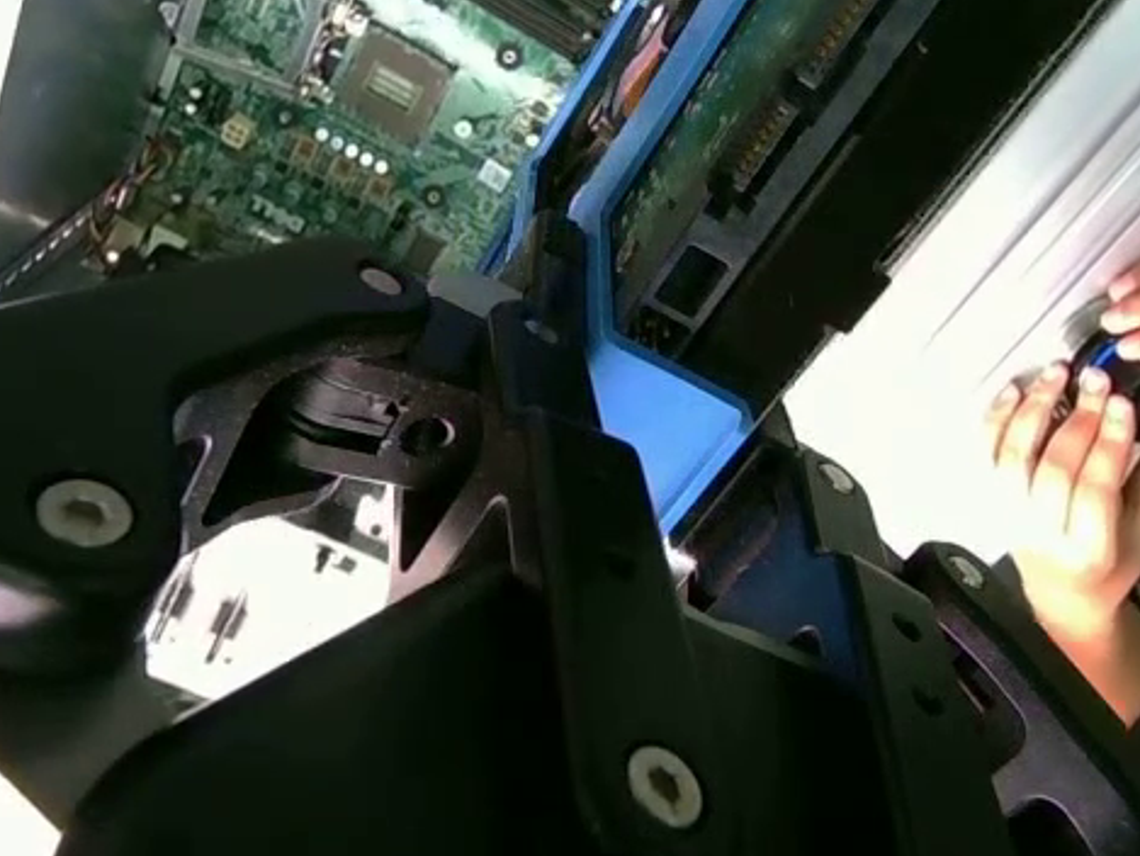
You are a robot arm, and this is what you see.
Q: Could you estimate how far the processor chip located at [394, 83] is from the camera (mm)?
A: ~422mm
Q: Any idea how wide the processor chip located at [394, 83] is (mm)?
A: ~43mm
